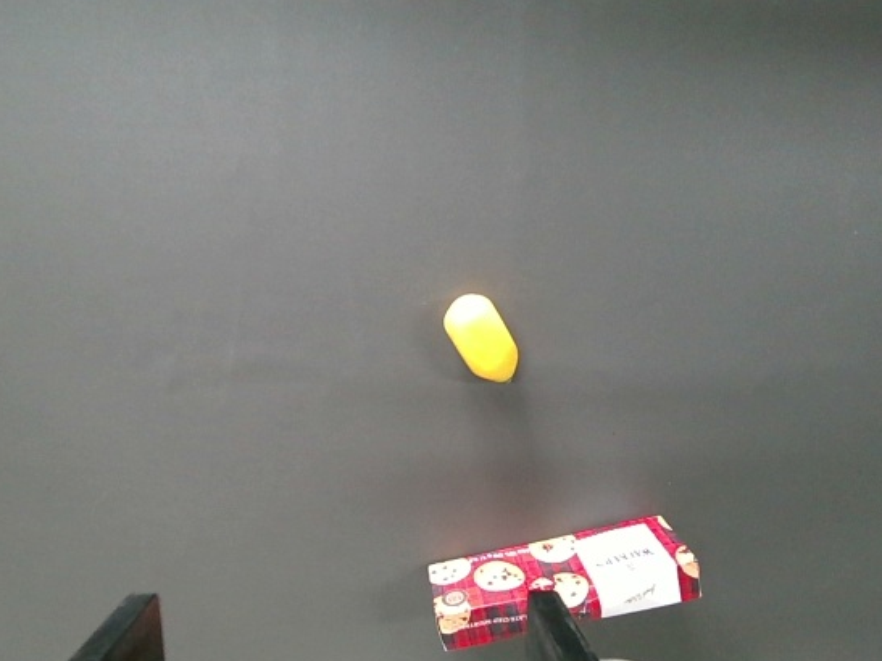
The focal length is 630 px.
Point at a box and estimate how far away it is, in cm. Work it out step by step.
Pixel: (629, 566)
Opposite edges: (434, 607), (693, 553)
Size in pixels = √((693 - 434)² + (607 - 553)²) = 265 px
True size ≈ 25.2 cm
Depth = focal length · true size / size in pixels = 630 · 25.2 / 265 = 59.9 cm
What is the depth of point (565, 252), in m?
0.564
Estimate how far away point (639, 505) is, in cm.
61.7
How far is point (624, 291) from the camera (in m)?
0.571
